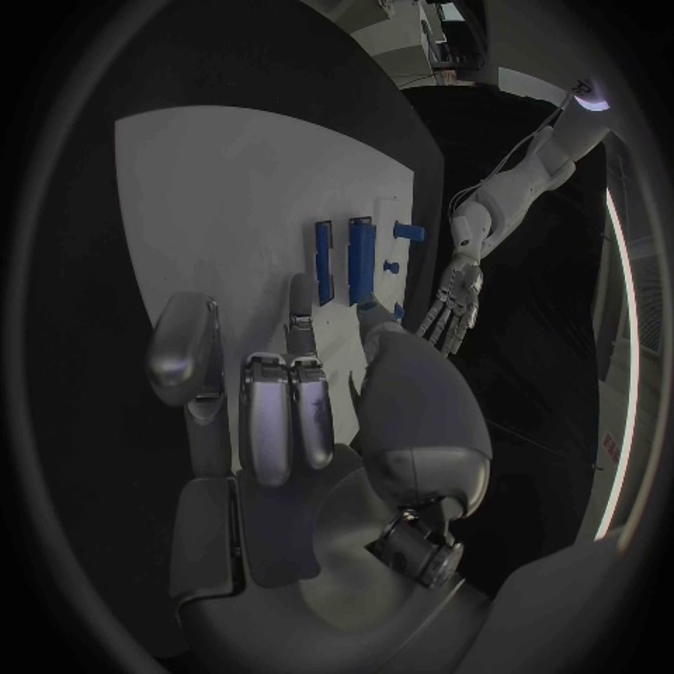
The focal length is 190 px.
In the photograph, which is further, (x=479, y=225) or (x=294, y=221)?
(x=479, y=225)

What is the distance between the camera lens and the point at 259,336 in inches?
5.11

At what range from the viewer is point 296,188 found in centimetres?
12.3

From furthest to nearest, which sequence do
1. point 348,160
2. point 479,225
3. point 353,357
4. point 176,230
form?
point 479,225
point 353,357
point 348,160
point 176,230

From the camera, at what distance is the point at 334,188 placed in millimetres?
152

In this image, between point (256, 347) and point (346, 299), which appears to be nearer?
point (256, 347)

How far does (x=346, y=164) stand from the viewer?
154 millimetres

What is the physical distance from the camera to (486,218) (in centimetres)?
31.9

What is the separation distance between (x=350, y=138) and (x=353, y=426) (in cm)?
34.1

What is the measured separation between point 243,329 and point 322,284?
70 mm

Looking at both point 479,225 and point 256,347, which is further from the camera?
point 479,225

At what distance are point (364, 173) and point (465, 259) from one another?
32.0cm

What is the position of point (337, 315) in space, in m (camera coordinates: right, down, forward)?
(0.006, -0.018, 0.204)

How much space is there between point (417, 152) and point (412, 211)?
108mm

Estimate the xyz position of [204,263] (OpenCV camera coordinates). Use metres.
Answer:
(-0.070, -0.032, 0.088)

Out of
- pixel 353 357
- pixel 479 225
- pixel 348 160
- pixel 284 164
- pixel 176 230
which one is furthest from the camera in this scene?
pixel 479 225

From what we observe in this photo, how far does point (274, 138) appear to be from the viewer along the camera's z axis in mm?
97

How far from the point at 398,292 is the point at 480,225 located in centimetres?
26.3

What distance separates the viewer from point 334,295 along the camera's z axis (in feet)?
0.559

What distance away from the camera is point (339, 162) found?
14.7cm

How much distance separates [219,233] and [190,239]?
1.7cm

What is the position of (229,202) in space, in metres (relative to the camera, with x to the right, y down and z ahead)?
(-0.059, -0.062, 0.090)

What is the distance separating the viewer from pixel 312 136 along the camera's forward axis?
119mm
